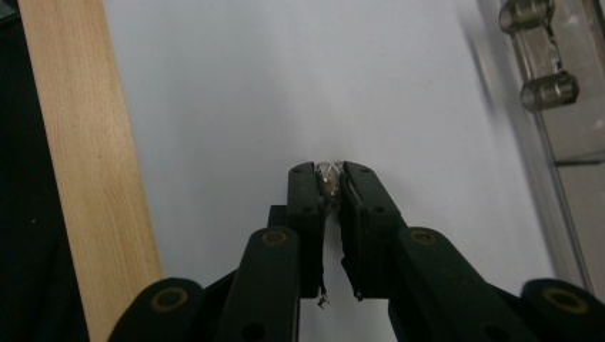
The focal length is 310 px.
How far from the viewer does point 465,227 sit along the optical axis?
10.8 cm

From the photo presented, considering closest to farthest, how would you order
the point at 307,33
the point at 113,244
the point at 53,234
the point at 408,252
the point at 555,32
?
the point at 408,252 < the point at 555,32 < the point at 307,33 < the point at 113,244 < the point at 53,234

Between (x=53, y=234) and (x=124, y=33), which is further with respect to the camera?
(x=53, y=234)

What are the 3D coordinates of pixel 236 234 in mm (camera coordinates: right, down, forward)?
(-24, 24, 115)

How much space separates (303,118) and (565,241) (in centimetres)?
10.0

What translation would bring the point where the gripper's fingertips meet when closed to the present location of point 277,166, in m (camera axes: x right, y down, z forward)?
(-0.018, -0.008, 0.001)

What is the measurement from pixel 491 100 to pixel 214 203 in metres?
0.106

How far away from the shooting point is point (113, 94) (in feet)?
0.451

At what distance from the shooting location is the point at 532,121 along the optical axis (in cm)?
10.7

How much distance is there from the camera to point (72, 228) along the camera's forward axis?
0.138 metres

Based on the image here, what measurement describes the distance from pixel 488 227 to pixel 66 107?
0.181m

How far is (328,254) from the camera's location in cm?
10.3

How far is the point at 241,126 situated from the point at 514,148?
97 mm

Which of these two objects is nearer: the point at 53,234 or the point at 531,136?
the point at 531,136

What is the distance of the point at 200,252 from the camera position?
116mm

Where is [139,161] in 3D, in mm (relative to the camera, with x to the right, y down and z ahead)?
(-62, -3, 118)

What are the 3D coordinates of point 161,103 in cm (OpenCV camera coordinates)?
(-5.3, -2.6, 11.8)

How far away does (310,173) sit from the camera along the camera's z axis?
90 mm

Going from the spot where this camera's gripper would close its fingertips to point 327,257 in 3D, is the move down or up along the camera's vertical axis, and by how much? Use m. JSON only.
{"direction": "down", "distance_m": 0.022}

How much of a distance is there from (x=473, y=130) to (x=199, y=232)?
106mm

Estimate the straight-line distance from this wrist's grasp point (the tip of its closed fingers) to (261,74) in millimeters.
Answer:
48

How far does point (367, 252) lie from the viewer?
0.240 feet

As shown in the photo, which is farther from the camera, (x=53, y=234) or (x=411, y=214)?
(x=53, y=234)

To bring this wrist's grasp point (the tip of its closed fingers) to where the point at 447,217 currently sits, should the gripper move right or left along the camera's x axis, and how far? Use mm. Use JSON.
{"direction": "right", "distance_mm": 42}

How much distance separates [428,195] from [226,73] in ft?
0.282

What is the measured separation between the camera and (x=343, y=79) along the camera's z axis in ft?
0.368

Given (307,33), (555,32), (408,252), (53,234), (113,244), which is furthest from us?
(53,234)
